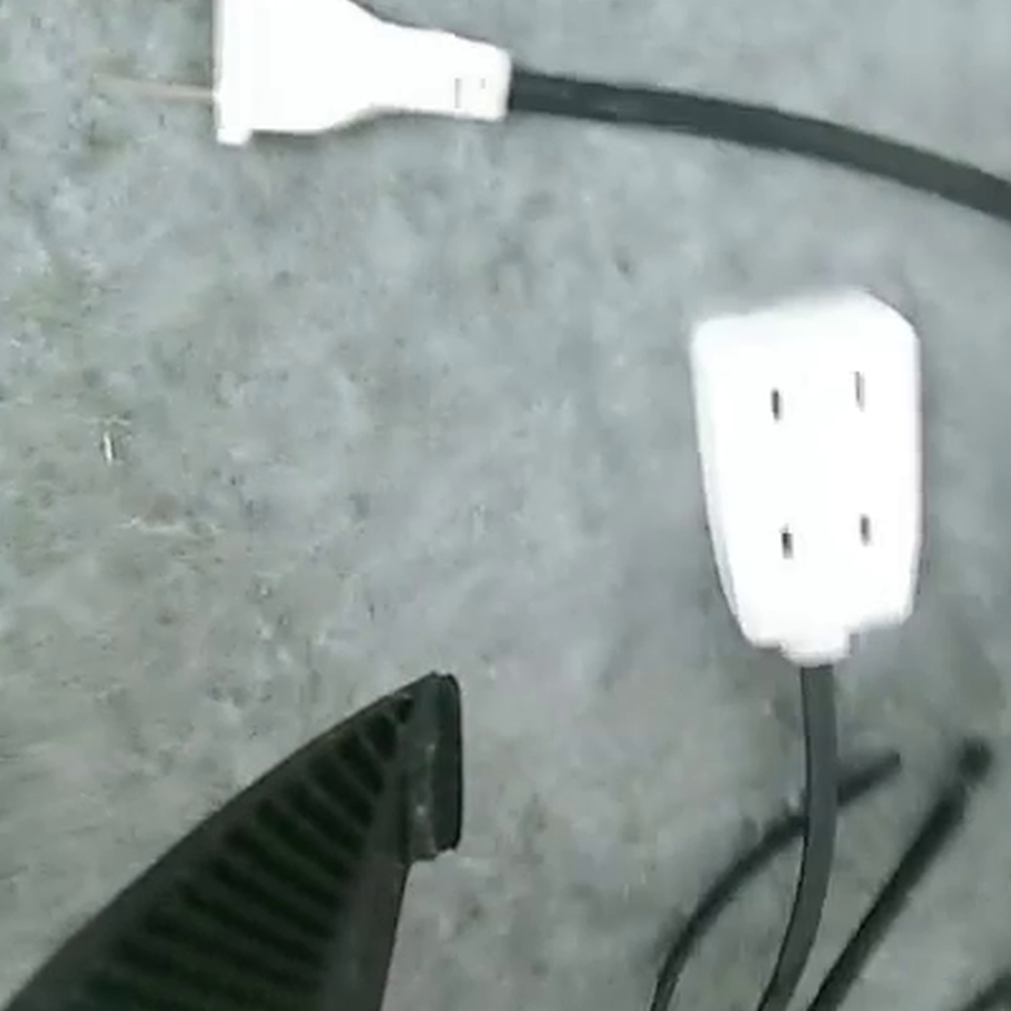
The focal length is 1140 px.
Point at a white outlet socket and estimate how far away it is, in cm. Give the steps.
Position in the image: (810, 471)
Opposite edges: (704, 488), (920, 468)
Size in pixels = √((920 - 704)² + (488 - 468)²) = 217 px
Physical size ≈ 3.6 cm
Distance from the camera = focal length · physical size / size in pixels = 1140 · 3.6 / 217 = 18.9 cm
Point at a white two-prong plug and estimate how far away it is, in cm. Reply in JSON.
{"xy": [322, 66], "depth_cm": 16.0}
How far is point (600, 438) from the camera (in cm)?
18.7
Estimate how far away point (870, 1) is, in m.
0.165
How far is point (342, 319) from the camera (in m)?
0.176
